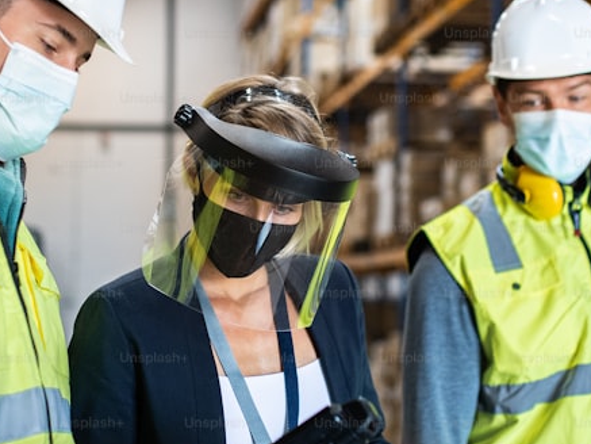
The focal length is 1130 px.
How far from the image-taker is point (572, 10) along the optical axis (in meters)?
2.85

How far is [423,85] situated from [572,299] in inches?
372

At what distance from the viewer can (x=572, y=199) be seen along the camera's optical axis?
2624mm

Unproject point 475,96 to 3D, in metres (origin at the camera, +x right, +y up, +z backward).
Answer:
(2.03, 1.41, -12.71)

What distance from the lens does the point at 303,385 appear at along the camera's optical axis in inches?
86.2

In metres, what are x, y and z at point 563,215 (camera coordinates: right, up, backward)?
(0.62, 0.01, -2.61)

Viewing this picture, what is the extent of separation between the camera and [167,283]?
6.96 feet

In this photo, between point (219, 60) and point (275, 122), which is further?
point (219, 60)

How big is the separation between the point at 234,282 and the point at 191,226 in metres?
0.21

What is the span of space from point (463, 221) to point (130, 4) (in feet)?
64.3

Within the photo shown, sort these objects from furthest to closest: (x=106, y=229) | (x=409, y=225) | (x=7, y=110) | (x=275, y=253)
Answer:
1. (x=106, y=229)
2. (x=409, y=225)
3. (x=275, y=253)
4. (x=7, y=110)

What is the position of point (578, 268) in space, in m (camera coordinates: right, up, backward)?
(0.63, -0.10, -2.52)

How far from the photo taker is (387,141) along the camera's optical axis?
1068 cm

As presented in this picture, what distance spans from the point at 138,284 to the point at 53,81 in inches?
23.9

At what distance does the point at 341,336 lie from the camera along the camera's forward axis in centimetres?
230

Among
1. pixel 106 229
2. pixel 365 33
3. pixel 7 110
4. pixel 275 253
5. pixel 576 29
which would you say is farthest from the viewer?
pixel 106 229

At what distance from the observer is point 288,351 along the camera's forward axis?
7.25 feet

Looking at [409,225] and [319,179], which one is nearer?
[319,179]

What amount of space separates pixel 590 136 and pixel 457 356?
2.30 ft

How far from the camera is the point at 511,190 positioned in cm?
267

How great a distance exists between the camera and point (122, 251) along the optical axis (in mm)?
20794

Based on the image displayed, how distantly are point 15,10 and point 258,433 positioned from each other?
0.89 meters

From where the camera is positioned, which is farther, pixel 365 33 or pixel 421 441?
pixel 365 33
